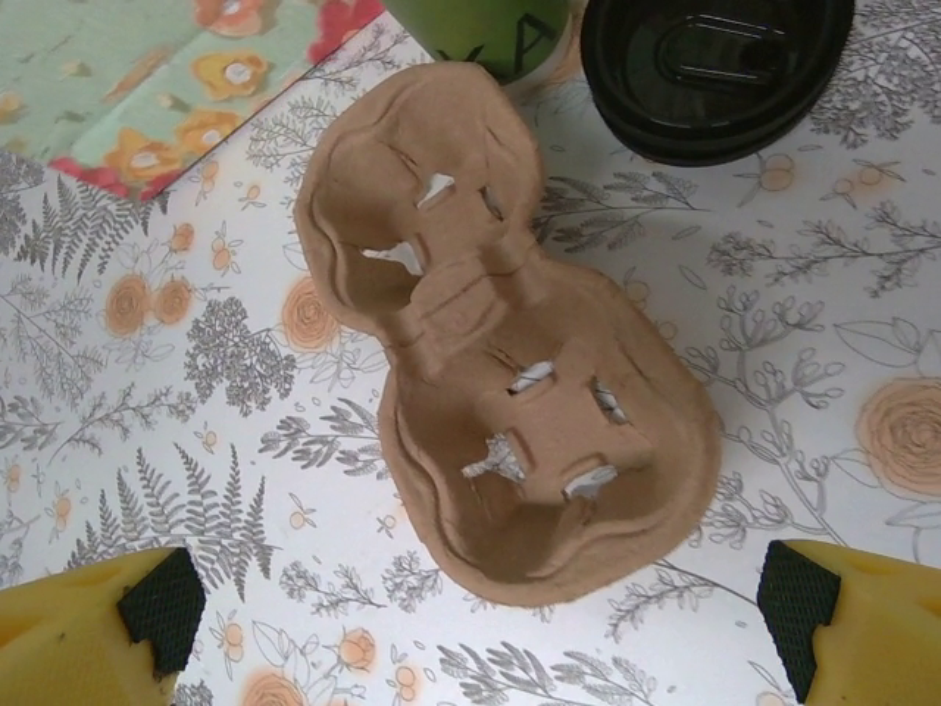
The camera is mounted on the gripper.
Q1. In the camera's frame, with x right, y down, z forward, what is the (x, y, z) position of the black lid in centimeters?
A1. 8.9, -10.7, 21.4

